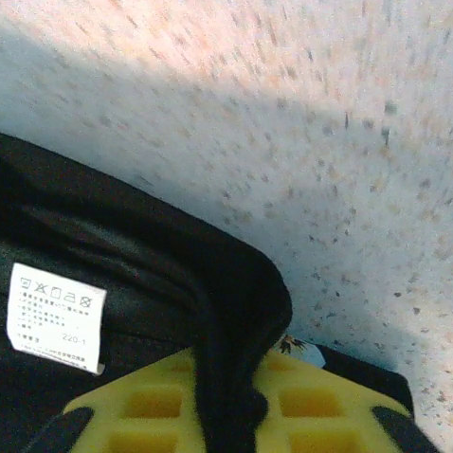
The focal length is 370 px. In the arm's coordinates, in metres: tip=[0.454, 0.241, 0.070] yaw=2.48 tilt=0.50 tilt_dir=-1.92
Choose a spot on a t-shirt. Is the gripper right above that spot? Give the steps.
T-shirt: pixel (63, 244)
Spot straight below the gripper: (251, 321)
Offset right in the picture ≈ -0.069 m
Offset up in the picture ≈ 0.030 m
Picture right, in the arm's axes = (cos(yaw), sin(yaw)) = (cos(2.48), sin(2.48)) = (-0.789, 0.614)
Picture up, in the arm's axes = (-sin(yaw), cos(yaw)) = (-0.614, -0.789)
Move = offset right × picture right + offset up × picture up = -0.069 × (-0.789, 0.614) + 0.030 × (-0.614, -0.789) = (0.036, -0.066) m
Goal = tip + move = (0.454, 0.241) + (0.036, -0.066) = (0.490, 0.175) m
Distance to move = √(0.036² + (-0.066)²) = 0.075 m
Lined up (within 0.02 m)? 0.075 ≥ 0.02, so no
